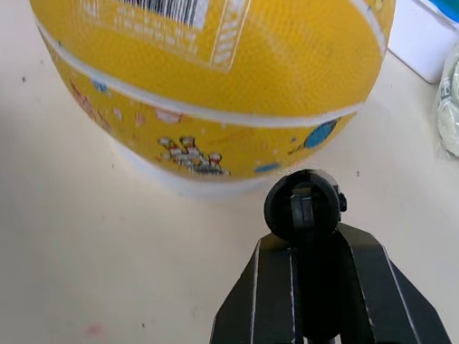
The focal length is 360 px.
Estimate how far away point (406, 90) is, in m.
0.35
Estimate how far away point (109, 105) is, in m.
0.13
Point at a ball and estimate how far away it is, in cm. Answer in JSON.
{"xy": [220, 90], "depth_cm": 11.4}
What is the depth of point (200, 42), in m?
0.10
